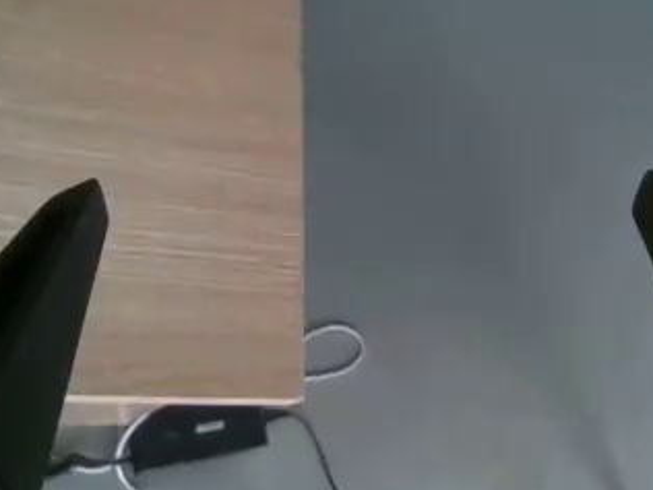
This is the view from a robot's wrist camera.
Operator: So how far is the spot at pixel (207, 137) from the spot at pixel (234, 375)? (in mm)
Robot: Somewhere around 140 millimetres.
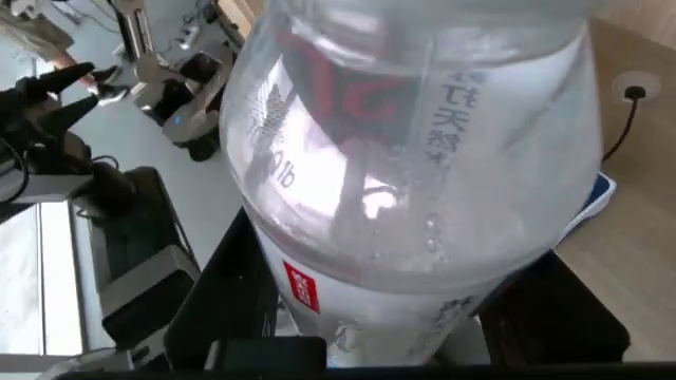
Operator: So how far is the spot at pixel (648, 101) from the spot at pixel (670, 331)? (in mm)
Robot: Somewhere around 305 millimetres.
